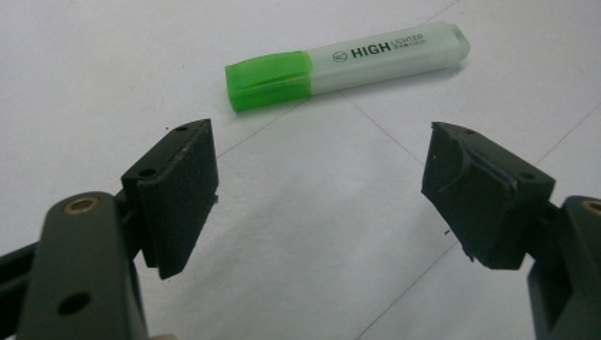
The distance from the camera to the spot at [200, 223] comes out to 9.6 centimeters.
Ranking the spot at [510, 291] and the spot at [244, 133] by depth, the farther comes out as the spot at [244, 133].
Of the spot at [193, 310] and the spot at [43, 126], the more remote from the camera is the spot at [43, 126].
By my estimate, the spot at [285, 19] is 18.4 centimeters from the camera.
